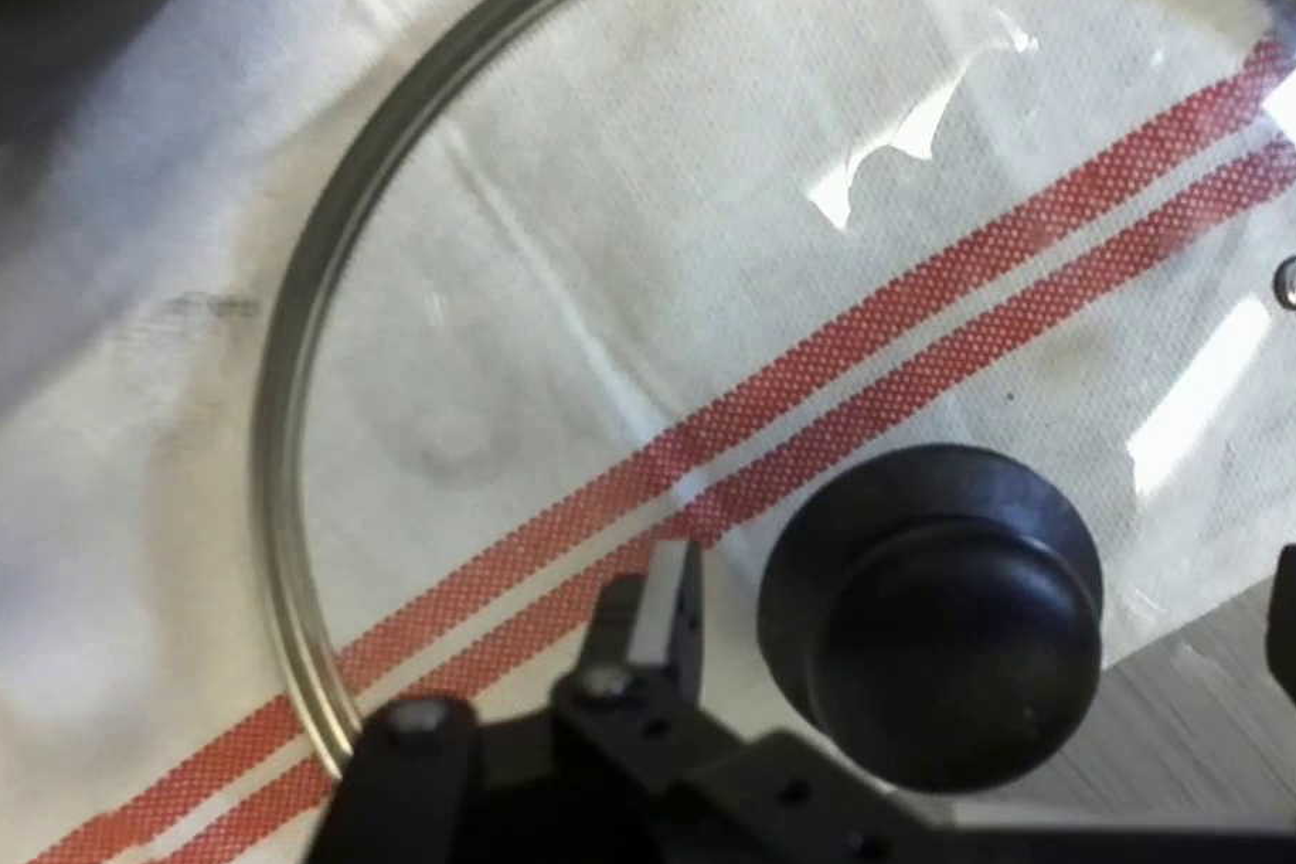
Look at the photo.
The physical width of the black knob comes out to 6.2 cm.
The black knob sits 17.1 cm from the camera.
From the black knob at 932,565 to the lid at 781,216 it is 7.2 cm.
